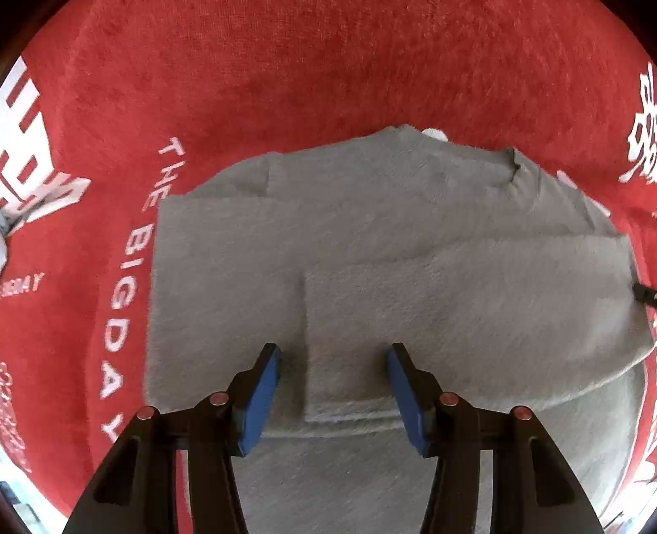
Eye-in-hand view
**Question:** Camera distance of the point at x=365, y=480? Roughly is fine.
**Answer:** I'd estimate 4in.

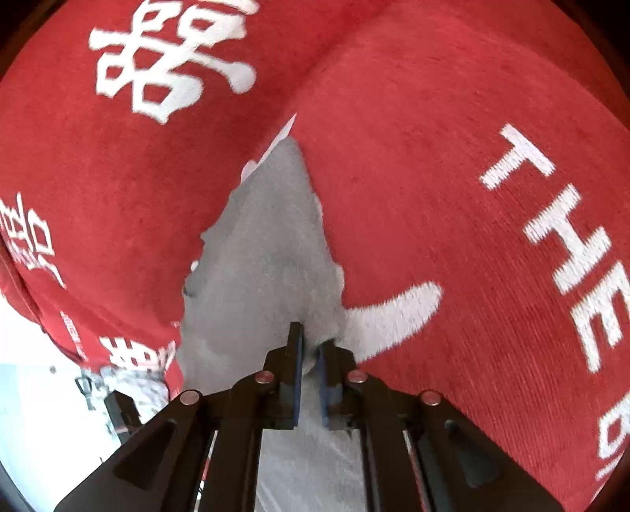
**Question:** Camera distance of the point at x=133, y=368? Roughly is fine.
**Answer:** I'd estimate 27in.

